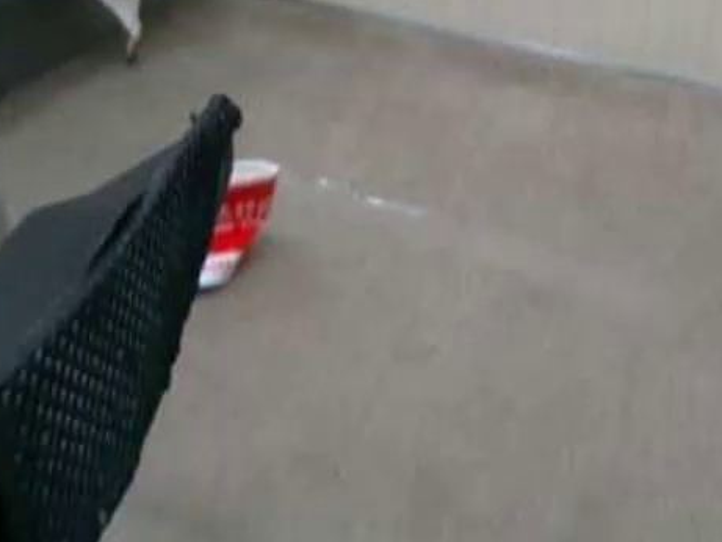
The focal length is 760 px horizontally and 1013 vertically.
Query: How far is point (x=558, y=381) from me, looking through this camera, in inches? Use a full sentence.
Result: The range from the camera to point (x=558, y=381) is 26 inches.
Query: How far into the scene is point (x=445, y=124), counting from the camera, in inches? Use a full sentence.
Result: Relative to the camera, point (x=445, y=124) sits at a depth of 39 inches.
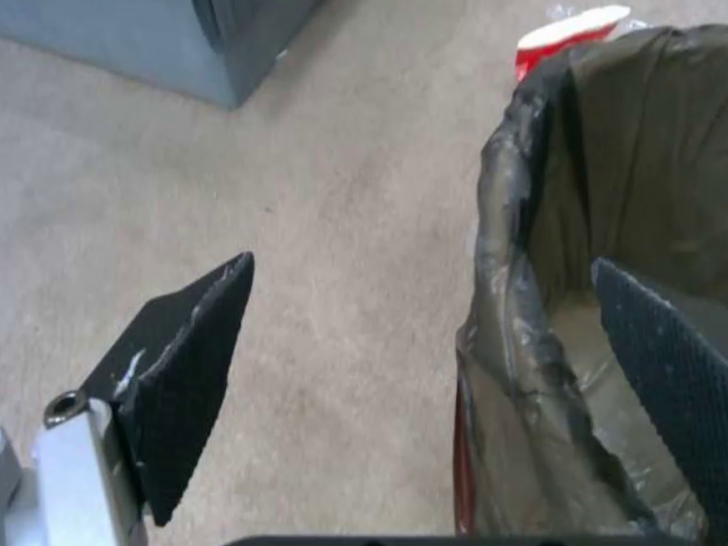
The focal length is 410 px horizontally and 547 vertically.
Query: How far is the trash can at (x=510, y=298) from me, looking through this camera, in inches? Use a full sentence.
Result: The range from the camera to the trash can at (x=510, y=298) is 6 inches.
Query: How far into the scene is point (x=324, y=192), counting from the camera, in inches? Use a full sentence.
Result: Relative to the camera, point (x=324, y=192) sits at a depth of 20 inches.
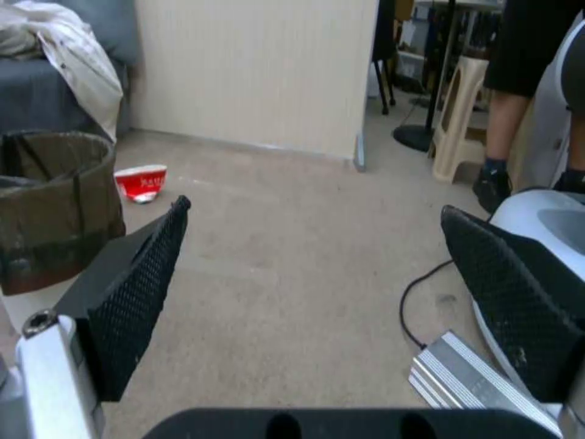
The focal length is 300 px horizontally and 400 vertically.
Query: How far is the red bowl at (x=141, y=182) from me, looking through this camera, in inches? Use a full sentence.
Result: The range from the camera to the red bowl at (x=141, y=182) is 39 inches.
Query: How far into the scene is the trash can at (x=55, y=201), counting from the camera, in inches? Use a full sentence.
Result: Relative to the camera, the trash can at (x=55, y=201) sits at a depth of 19 inches.
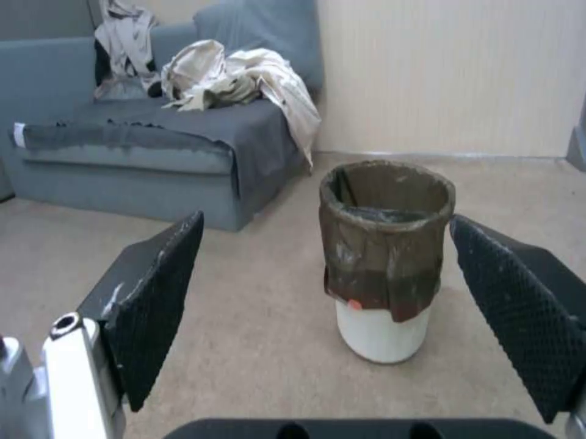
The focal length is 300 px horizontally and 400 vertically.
Query: How far is point (x=186, y=63) from me, looking through this camera, in inches? Use a full sentence.
Result: The range from the camera to point (x=186, y=63) is 53 inches.
Query: How far into the scene is the trash can at (x=384, y=256), counting from the camera, in inches? Use a full sentence.
Result: Relative to the camera, the trash can at (x=384, y=256) sits at a depth of 20 inches.
